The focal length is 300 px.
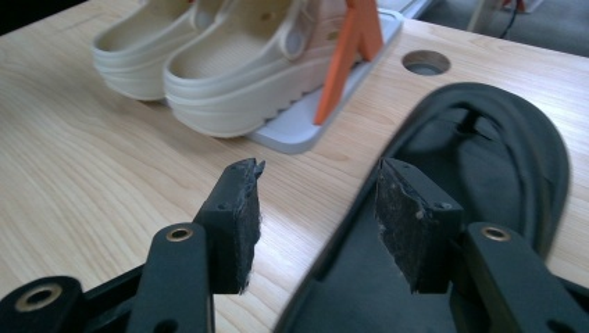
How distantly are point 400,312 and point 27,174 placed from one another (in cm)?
31.8

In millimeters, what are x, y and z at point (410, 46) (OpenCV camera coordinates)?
(133, -136, 342)

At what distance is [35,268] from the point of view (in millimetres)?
206

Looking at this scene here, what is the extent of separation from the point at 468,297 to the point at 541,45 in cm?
190.9

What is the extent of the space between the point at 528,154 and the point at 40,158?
39.9cm

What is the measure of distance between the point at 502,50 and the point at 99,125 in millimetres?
427

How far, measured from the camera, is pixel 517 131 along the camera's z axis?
0.708 ft

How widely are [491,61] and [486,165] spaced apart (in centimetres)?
16.4

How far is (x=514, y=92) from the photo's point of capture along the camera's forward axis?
278 mm

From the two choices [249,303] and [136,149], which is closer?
[249,303]

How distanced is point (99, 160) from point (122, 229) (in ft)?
0.28

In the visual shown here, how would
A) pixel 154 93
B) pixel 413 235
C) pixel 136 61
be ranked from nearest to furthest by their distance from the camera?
pixel 413 235
pixel 136 61
pixel 154 93

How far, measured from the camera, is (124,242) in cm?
21.2

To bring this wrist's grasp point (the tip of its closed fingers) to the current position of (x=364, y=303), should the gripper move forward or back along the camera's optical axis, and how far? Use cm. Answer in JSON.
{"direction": "forward", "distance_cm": 4.3}

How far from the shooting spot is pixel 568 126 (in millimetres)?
245

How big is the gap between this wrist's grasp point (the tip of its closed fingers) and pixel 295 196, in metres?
0.11

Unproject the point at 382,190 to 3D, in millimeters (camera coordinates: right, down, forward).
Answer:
(29, 8, 100)

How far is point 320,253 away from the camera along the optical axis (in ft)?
0.64

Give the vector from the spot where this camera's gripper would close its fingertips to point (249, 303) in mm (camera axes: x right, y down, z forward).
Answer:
(-35, 75, 66)

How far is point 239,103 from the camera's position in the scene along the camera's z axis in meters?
0.23

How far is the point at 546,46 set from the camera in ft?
4.74

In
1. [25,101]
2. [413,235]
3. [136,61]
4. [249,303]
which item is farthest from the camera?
[25,101]

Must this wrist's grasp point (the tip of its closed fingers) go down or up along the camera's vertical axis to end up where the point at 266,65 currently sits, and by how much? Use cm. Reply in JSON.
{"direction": "up", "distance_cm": 8.3}

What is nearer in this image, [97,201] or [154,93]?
[97,201]

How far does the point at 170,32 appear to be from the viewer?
0.877ft

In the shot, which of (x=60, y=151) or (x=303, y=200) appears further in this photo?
(x=60, y=151)

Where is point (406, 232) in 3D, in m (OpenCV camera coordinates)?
(0.031, 0.018, 0.082)
